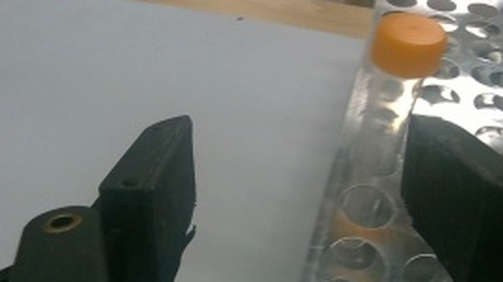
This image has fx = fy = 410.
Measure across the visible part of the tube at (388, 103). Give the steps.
Real size ≈ 5.8 cm
Edges: (365, 174), (418, 16)
Size in pixels = √((418 - 365)² + (174 - 16)²) = 167 px
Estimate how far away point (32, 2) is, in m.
0.39
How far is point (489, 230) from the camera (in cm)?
7.4
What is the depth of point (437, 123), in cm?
9.5
